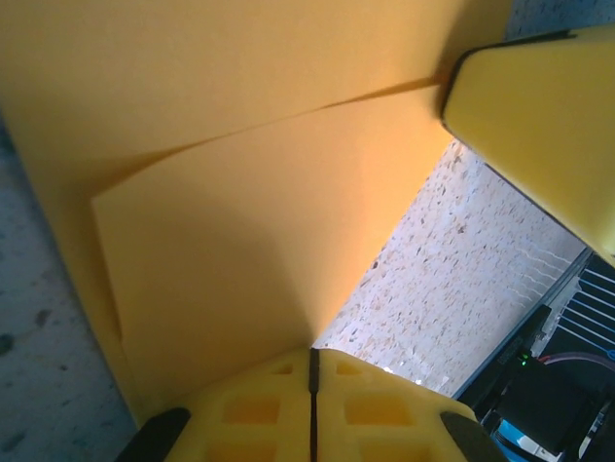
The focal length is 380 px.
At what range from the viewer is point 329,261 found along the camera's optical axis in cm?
8.2

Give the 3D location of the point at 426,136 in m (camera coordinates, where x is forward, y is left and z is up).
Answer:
(0.086, -0.027, 0.021)

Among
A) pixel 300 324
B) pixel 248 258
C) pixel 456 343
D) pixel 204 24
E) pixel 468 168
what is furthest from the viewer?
pixel 456 343

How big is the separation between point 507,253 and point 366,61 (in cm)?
16.5

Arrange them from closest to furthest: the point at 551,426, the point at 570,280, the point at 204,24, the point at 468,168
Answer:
the point at 204,24 < the point at 468,168 < the point at 551,426 < the point at 570,280

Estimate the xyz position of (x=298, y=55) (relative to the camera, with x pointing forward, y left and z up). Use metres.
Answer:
(0.054, 0.001, 0.025)

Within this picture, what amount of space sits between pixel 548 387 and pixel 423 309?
26.1 cm

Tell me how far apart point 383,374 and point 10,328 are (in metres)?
0.06

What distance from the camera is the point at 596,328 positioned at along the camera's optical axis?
55.5 centimetres

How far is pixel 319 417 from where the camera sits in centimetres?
6.1

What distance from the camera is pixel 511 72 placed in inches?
2.62

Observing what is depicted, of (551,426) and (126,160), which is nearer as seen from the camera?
(126,160)

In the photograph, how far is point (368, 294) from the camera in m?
0.10

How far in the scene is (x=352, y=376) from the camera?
7.4cm

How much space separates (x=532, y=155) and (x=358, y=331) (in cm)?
6.6

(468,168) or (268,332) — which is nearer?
(268,332)

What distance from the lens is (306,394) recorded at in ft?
0.22

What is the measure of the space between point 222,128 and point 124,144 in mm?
13

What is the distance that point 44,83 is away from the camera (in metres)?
0.04

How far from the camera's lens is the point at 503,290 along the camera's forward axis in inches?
8.92

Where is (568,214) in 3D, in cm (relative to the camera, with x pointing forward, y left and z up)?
(6.5, -4.5, 0.3)

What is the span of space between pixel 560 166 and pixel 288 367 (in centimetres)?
6.3
